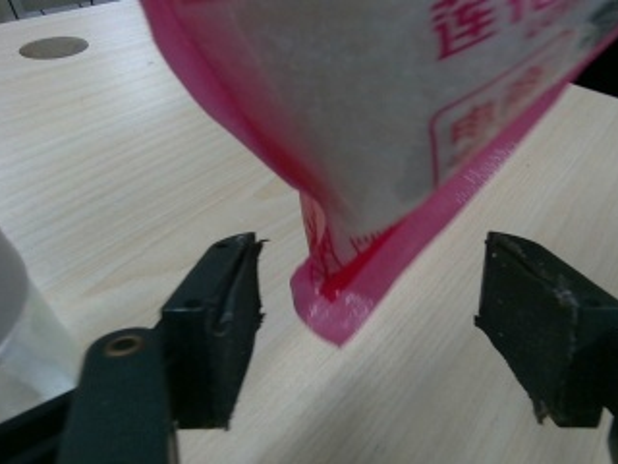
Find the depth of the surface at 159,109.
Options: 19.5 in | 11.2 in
11.2 in
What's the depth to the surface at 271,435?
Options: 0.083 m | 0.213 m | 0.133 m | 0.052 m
0.133 m
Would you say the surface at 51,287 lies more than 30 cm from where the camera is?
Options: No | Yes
No
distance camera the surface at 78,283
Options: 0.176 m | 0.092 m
0.176 m
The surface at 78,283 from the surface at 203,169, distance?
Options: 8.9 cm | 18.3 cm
8.9 cm
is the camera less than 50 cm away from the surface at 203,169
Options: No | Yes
Yes
